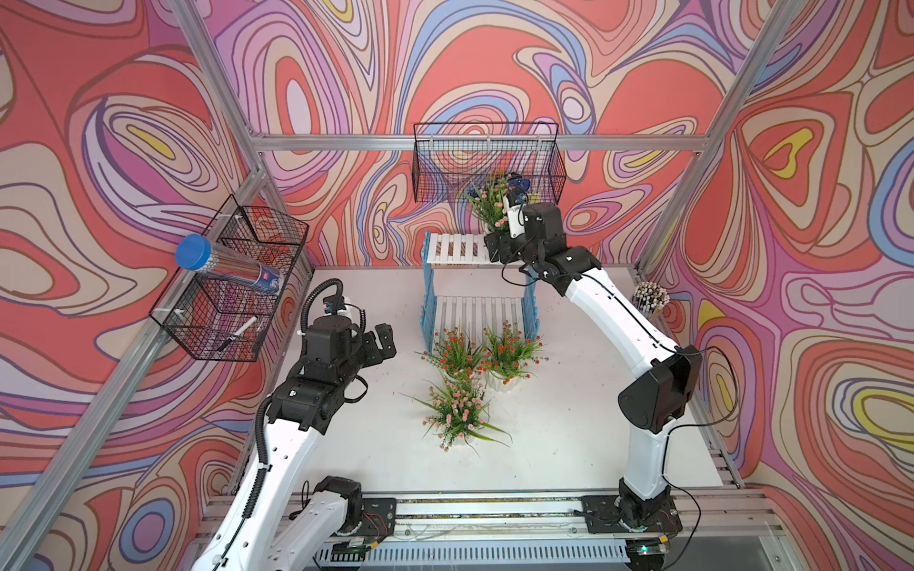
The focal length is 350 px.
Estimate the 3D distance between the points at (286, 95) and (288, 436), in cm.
79.5
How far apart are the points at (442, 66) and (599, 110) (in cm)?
40.3
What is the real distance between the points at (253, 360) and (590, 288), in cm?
65.5
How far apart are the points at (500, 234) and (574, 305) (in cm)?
22.4
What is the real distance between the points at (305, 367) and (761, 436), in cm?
95.5
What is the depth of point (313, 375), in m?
0.527
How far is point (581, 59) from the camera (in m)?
0.800
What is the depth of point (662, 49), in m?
0.778
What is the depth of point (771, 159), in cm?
75.3
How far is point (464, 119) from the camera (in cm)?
89.6
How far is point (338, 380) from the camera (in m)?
0.548
